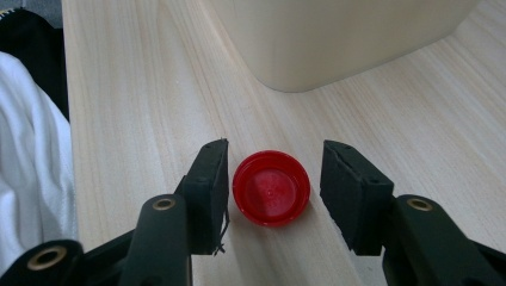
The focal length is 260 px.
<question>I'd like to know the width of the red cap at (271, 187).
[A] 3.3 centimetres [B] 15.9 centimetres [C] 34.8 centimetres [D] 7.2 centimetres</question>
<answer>A</answer>
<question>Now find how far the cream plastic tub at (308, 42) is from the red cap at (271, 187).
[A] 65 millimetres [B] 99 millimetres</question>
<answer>A</answer>
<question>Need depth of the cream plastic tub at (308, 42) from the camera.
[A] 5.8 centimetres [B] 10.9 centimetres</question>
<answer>B</answer>
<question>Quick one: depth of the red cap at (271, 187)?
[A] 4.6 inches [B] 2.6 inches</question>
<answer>A</answer>
